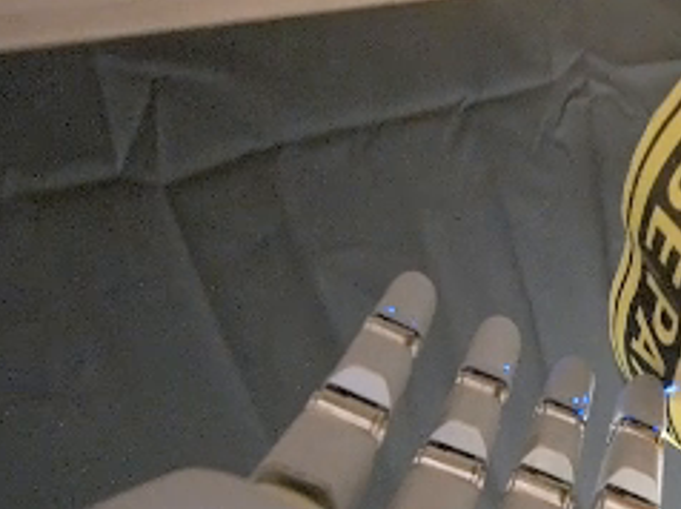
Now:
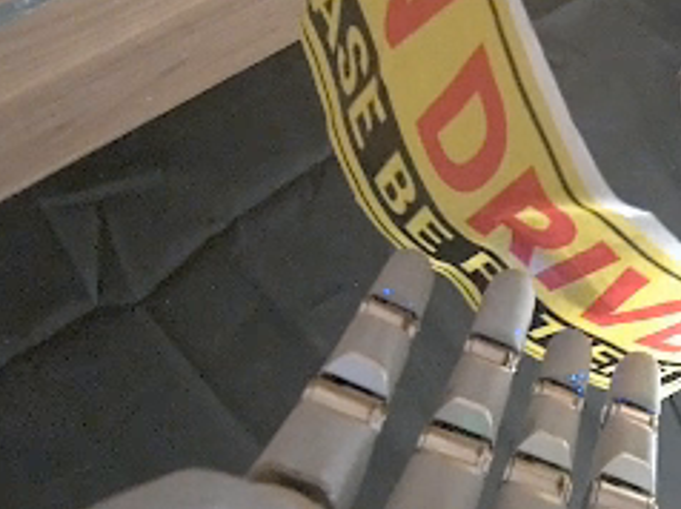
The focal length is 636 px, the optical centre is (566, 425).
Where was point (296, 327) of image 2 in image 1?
[307, 265]
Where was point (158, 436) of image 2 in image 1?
[138, 320]
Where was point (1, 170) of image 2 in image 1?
[71, 17]
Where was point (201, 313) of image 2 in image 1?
[219, 218]
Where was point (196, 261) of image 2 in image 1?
[230, 168]
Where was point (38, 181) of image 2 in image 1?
[100, 38]
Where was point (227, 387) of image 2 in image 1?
[221, 297]
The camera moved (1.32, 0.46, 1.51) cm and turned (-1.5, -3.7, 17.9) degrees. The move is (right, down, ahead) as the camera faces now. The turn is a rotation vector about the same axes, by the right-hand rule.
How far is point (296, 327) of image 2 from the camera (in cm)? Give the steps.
In image 1: (307, 265)
Lens distortion: small, but non-square pixels can throw off triangulation
Estimated depth ≈ 59.0 cm
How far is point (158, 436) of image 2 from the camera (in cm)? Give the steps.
In image 1: (138, 320)
Lens distortion: small, but non-square pixels can throw off triangulation
Estimated depth ≈ 58.3 cm
